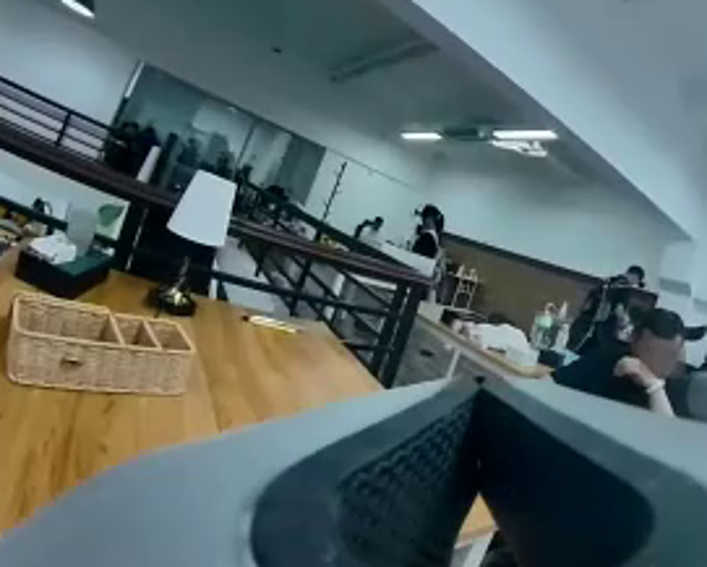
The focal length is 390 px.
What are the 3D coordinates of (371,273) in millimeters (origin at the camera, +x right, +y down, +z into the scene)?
(83, -47, 1895)

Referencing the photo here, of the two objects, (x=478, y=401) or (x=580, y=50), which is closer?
(x=478, y=401)

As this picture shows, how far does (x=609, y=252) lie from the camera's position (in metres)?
4.28

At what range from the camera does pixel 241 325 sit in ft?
4.13

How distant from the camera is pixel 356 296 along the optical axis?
3.01 m

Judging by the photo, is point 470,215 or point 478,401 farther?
point 470,215

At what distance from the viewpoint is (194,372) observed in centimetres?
89.2

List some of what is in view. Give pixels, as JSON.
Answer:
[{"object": "container", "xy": [103, 346]}]

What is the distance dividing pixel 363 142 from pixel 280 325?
533.0 cm

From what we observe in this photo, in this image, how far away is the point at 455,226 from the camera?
6098 millimetres

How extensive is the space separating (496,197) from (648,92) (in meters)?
3.23

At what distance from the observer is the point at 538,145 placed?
4448 mm

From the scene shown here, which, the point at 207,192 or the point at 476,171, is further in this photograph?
the point at 476,171

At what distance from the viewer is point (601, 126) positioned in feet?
7.18

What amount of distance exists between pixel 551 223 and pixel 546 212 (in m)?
0.18

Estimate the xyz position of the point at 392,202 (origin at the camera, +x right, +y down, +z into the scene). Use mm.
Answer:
(594, -1283, 6277)

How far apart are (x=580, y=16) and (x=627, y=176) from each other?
1.30m

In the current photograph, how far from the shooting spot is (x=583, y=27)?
6.334 feet
